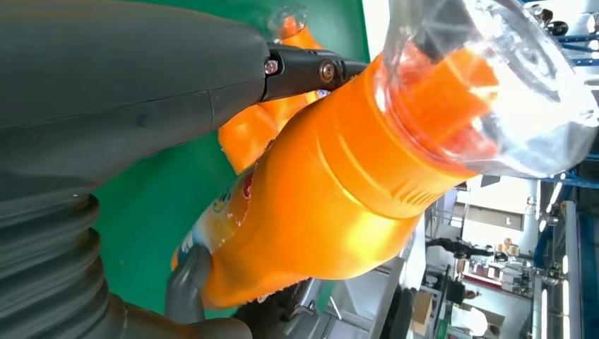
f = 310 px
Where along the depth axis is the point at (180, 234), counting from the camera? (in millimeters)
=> 383 millimeters.
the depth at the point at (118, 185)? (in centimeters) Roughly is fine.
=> 31 centimeters.
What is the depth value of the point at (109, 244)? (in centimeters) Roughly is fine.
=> 30 centimeters.
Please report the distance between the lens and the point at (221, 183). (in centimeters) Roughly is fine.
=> 44 centimeters.
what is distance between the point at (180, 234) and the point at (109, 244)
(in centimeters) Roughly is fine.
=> 9 centimeters.
